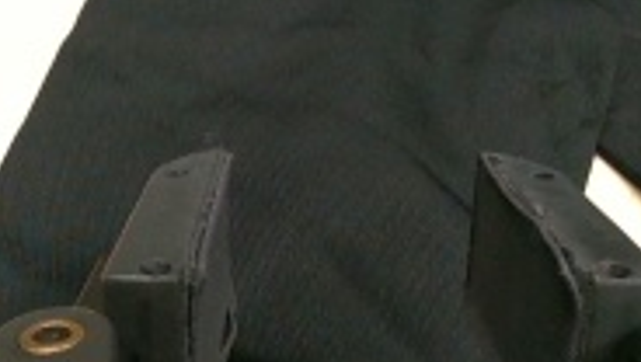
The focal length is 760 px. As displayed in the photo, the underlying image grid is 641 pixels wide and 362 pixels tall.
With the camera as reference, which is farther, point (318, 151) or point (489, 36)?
point (489, 36)

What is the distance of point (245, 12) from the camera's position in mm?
180

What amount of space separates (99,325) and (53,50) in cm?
12.1

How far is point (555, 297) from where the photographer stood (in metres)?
0.082

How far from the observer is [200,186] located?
9.5 cm

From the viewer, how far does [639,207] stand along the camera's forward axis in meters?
0.183

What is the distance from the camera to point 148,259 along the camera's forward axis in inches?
3.05

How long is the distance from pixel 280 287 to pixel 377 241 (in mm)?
23

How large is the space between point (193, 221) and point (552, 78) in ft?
0.407

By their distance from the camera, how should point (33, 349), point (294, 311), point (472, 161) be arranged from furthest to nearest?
1. point (472, 161)
2. point (294, 311)
3. point (33, 349)

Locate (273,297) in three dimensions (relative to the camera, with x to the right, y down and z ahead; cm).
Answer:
(-0.9, 2.3, 14.8)

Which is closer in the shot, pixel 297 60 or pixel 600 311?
pixel 600 311

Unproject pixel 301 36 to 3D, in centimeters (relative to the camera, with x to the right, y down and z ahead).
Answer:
(-0.5, -3.4, 17.7)

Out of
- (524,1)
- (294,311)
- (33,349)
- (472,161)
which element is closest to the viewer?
(33,349)

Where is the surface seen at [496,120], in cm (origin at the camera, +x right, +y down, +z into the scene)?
(4.0, -1.4, 17.7)

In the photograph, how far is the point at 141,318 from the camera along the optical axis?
7.4 centimetres

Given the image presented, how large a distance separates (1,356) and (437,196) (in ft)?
0.367

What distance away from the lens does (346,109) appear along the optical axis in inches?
6.62

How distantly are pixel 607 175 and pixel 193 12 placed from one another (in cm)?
10.7

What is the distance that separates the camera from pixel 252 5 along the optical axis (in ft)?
0.595

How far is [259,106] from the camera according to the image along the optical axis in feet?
0.547

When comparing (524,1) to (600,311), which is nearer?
(600,311)

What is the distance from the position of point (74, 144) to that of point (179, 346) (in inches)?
3.75
